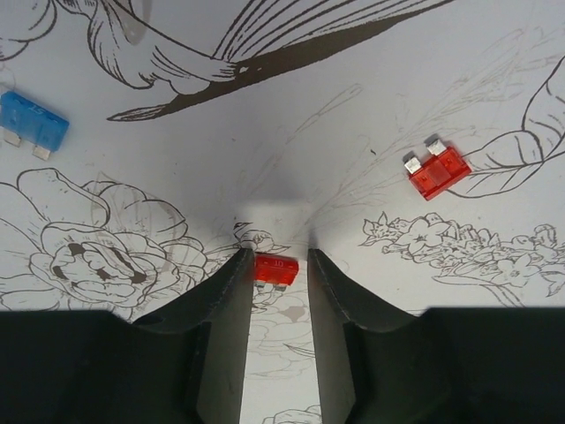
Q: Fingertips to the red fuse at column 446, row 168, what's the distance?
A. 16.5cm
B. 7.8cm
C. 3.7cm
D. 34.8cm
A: B
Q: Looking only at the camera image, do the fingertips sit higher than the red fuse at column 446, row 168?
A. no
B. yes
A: A
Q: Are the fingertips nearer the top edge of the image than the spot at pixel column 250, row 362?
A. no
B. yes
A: B
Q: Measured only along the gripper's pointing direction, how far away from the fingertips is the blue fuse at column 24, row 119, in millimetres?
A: 13mm
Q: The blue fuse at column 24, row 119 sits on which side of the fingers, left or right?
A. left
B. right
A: A
